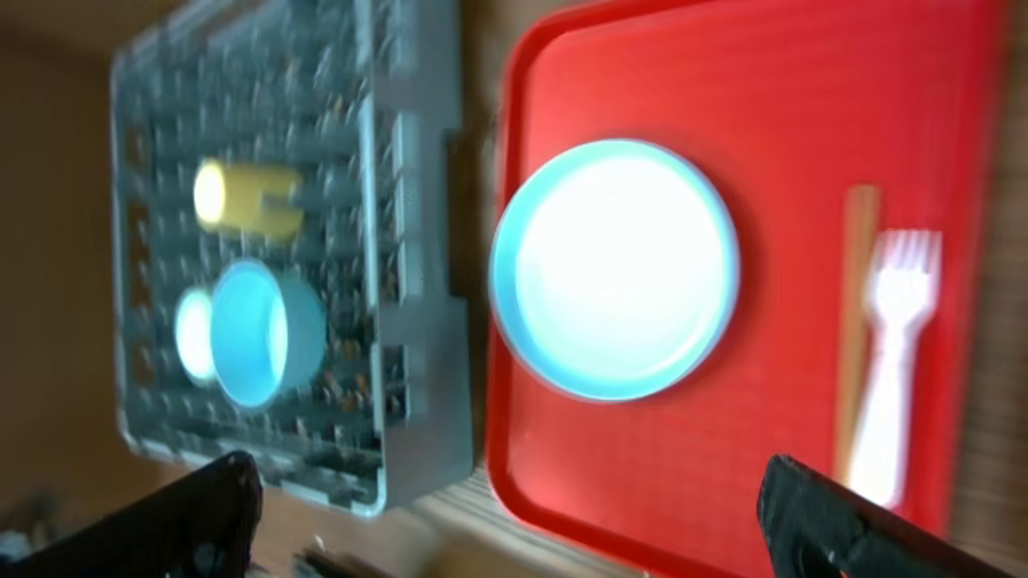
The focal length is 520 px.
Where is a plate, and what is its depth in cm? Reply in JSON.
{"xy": [615, 264], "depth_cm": 39.3}
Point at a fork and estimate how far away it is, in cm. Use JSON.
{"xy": [892, 370], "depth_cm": 29.4}
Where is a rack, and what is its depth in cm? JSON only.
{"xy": [420, 241], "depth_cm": 43.4}
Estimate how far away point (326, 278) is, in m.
0.553
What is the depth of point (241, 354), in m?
0.463
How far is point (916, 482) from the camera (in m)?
0.290
